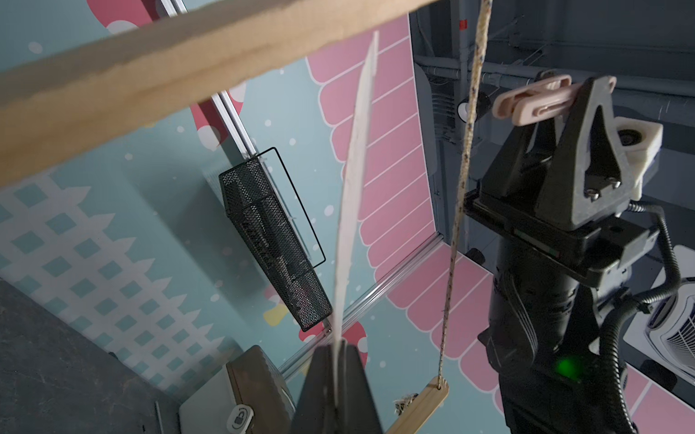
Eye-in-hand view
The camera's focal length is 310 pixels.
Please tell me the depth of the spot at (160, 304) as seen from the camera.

67.2 centimeters

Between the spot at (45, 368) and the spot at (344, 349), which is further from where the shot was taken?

the spot at (45, 368)

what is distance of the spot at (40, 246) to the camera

49.0 centimeters

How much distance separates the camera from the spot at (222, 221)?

67.4 centimeters

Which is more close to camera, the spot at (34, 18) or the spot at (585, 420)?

the spot at (585, 420)

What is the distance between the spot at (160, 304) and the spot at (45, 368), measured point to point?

23.5 centimeters

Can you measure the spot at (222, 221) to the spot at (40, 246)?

29.9 centimeters

